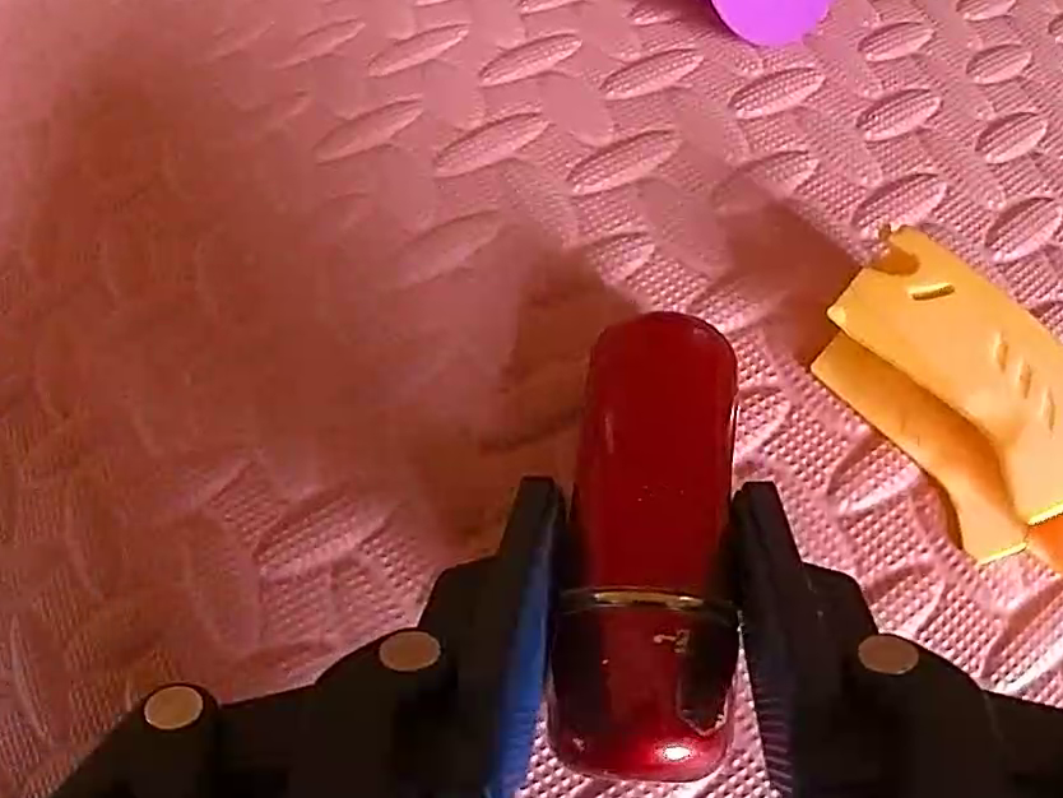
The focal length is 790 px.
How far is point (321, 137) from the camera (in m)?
0.178
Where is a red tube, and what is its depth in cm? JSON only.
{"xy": [645, 640], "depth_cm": 9.5}
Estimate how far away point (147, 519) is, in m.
0.123
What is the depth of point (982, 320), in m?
0.123
